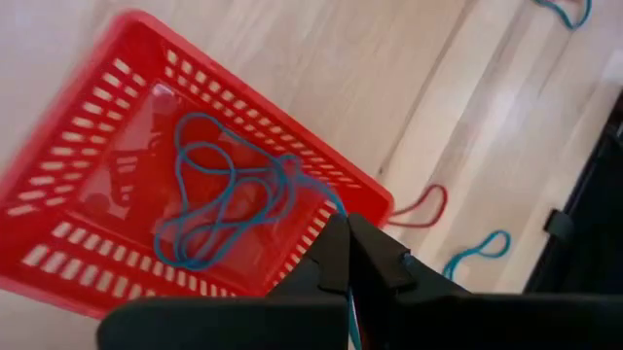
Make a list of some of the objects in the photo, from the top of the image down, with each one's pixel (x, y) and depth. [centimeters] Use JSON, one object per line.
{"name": "red plastic basket", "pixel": [83, 202], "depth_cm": 16.2}
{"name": "black object", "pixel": [590, 261], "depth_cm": 35.0}

